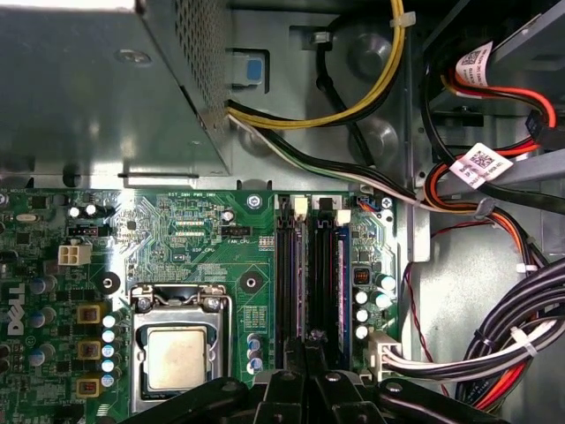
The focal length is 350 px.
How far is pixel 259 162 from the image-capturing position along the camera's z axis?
0.201 metres

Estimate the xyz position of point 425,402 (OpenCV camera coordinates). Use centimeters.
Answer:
(3.6, 4.6, 8.6)

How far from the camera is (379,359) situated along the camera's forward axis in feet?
0.552

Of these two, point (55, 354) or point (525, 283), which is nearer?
point (525, 283)

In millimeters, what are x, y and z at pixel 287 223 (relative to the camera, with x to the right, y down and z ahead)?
(3, 4, 187)

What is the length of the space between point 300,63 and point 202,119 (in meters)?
0.127

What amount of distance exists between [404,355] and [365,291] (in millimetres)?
49

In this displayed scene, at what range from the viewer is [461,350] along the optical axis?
212 mm

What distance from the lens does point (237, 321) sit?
18.7cm

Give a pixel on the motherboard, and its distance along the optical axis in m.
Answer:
(204,230), 0.188 m

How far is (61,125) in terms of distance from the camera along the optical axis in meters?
0.103

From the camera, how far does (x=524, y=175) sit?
11.5 centimetres

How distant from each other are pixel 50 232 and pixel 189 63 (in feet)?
0.492

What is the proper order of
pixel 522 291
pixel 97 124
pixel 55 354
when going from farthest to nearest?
pixel 55 354 > pixel 522 291 > pixel 97 124

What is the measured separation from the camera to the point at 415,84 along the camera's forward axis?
0.205 metres

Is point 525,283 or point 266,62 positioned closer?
point 525,283

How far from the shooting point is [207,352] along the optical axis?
0.592 ft

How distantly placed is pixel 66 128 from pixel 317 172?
12.1 centimetres
